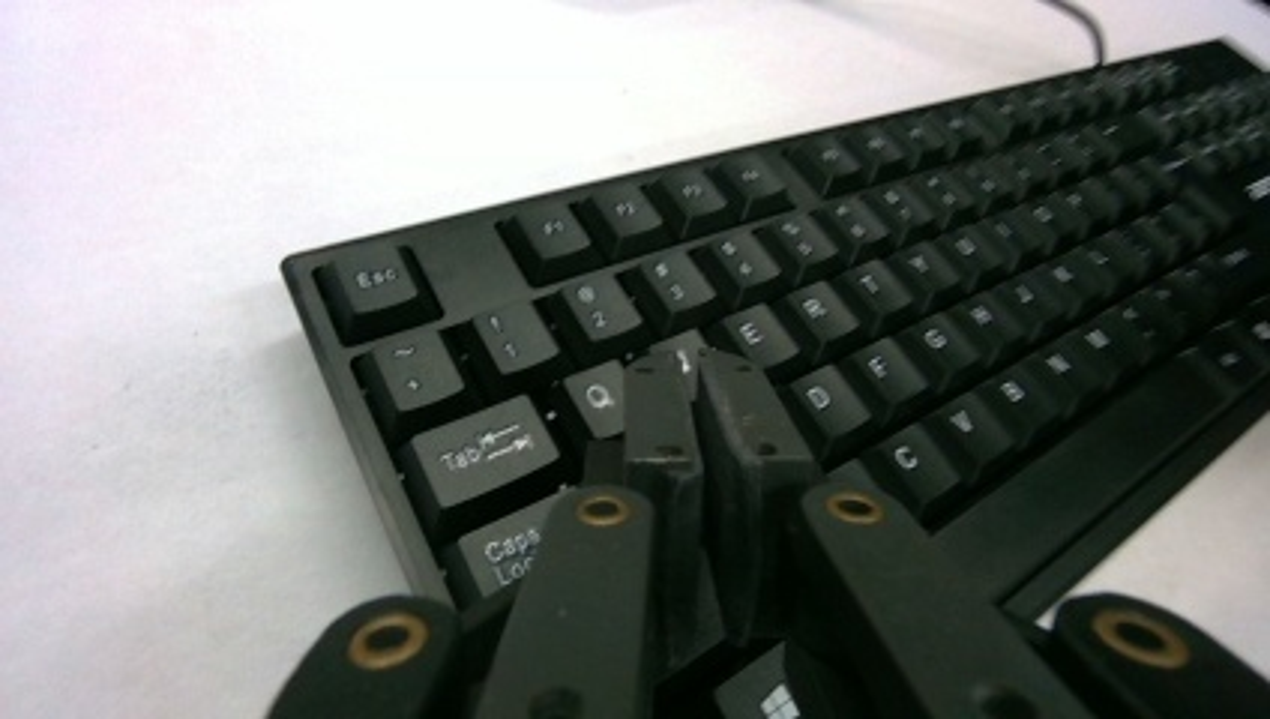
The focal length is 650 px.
Q: Is a finger opening of 1 cm wide enough for the key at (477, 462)?
A: no
Q: Imagine someone sliding the space bar over to the key. Right or left, in the image?
A: left
Q: Moving the key toward the keyboard at (977, 262): is that a move to the left or to the right in this view?
A: right
Q: When the key is moved over to the keyboard at (977, 262), does it end up farther from the camera or closer to it?
A: farther
Q: Image-space vertical direction needed to move the space bar onto the keyboard at (977, 262): up or down?
A: up
